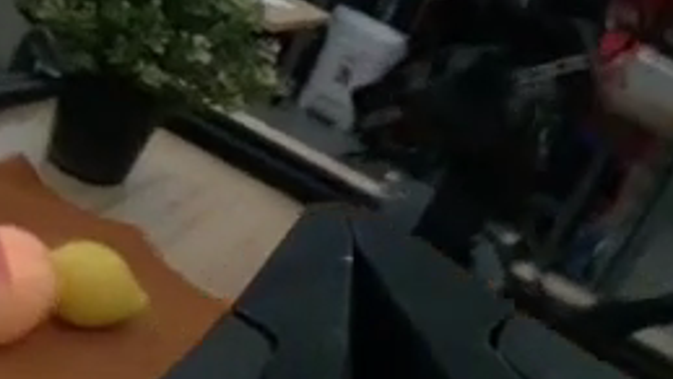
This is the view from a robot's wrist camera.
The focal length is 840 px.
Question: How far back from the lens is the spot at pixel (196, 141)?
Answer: 81 cm.

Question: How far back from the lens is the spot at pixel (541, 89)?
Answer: 59 cm.

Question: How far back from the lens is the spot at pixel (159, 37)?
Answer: 53 cm.

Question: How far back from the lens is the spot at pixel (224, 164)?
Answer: 78 cm.

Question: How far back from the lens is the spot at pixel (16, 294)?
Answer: 38 cm.

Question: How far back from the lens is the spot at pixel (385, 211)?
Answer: 80 cm.

